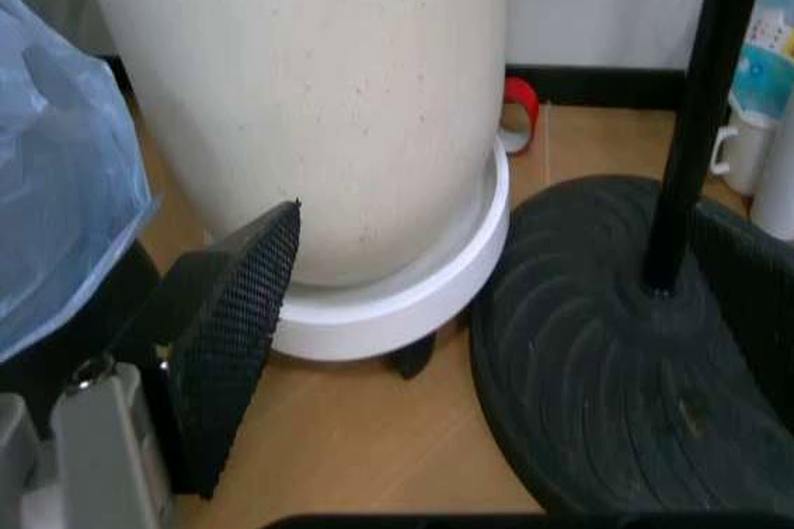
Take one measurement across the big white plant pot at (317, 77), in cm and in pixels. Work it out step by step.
Physical span ≈ 32.9 cm
Edge pixels: (132, 77), (501, 77)
Span in the image = 501 − 132 = 369 px
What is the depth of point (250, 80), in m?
0.333
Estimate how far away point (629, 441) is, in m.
0.421
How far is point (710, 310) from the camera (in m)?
0.489
